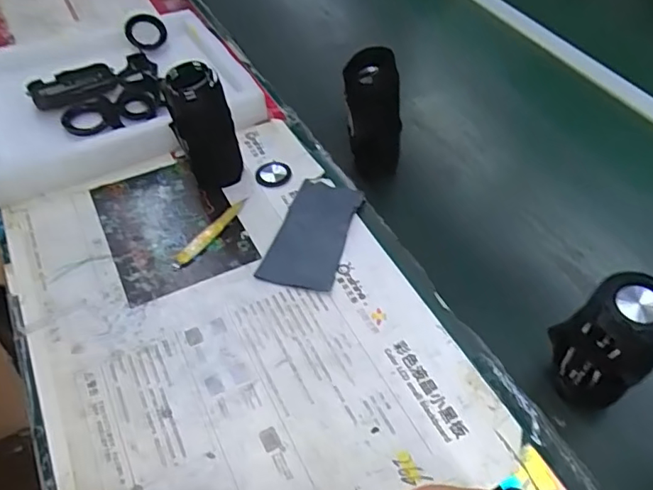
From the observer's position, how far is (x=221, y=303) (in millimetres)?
563

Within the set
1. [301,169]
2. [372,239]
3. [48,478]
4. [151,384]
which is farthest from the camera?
[301,169]

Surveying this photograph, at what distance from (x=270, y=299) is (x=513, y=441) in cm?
27.3

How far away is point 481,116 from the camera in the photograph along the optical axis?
0.914 metres

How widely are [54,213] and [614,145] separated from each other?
0.895 metres

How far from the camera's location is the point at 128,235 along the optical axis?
628mm

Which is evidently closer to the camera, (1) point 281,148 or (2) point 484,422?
(2) point 484,422

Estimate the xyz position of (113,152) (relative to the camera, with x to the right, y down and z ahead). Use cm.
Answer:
(-27.6, -12.1, 70.9)

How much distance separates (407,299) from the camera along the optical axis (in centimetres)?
55.8

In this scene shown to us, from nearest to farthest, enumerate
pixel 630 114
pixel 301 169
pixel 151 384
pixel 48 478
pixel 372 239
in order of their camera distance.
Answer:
pixel 48 478 < pixel 151 384 < pixel 372 239 < pixel 301 169 < pixel 630 114

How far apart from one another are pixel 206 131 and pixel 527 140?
59.3 cm

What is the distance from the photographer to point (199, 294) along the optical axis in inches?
22.63

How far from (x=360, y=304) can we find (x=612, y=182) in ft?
2.145

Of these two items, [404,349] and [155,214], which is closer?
[404,349]

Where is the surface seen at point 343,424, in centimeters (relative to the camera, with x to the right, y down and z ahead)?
(1.6, 16.1, 47.7)

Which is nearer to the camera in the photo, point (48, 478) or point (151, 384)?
point (48, 478)

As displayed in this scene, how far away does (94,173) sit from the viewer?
0.707m

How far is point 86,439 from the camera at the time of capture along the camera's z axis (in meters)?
0.475

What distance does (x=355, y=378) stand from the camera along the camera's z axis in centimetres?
50.5

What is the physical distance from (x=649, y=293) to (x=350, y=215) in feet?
1.106

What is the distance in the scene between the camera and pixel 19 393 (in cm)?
65.4

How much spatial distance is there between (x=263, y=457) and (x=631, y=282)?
338mm

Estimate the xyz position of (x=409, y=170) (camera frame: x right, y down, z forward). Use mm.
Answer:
(114, -102, 716)
